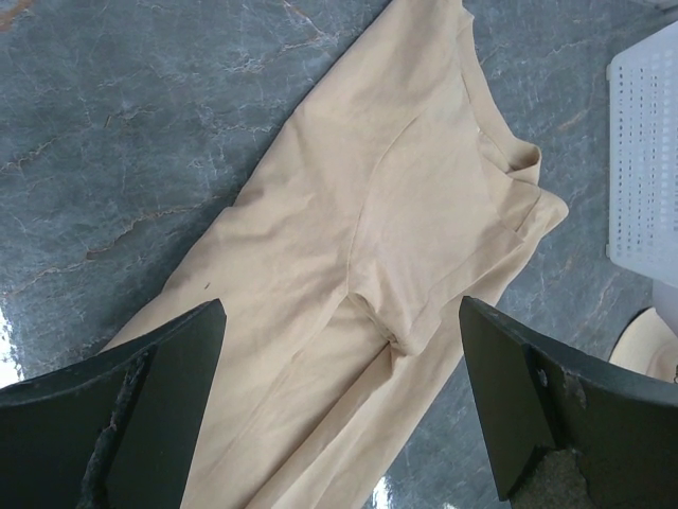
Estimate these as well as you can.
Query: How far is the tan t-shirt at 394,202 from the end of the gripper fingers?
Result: 20.8 centimeters.
